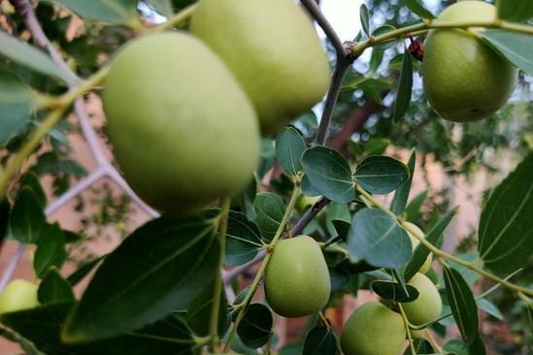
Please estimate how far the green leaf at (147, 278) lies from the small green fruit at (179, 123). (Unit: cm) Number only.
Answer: 4.1
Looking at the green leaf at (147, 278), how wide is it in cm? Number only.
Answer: 1.8
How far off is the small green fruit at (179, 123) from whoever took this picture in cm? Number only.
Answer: 15.1
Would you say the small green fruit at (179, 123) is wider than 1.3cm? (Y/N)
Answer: Y
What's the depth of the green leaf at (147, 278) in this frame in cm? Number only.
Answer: 17.6
